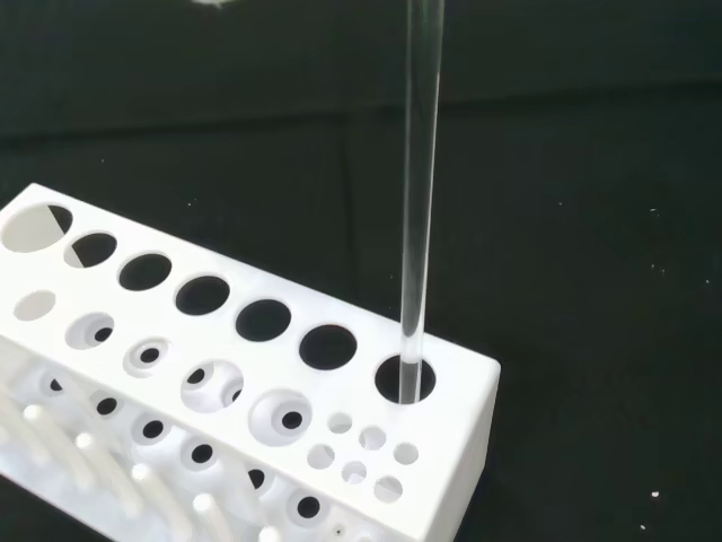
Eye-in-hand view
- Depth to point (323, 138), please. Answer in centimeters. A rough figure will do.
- It's 47 cm away.
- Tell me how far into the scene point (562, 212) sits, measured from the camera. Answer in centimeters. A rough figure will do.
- 42 cm from the camera.
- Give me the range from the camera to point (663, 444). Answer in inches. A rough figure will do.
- That's 13 in.
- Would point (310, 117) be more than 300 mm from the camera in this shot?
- yes
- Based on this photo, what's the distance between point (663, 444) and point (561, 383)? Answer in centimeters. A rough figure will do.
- Around 5 cm, point to point.
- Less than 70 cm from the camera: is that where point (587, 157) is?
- yes
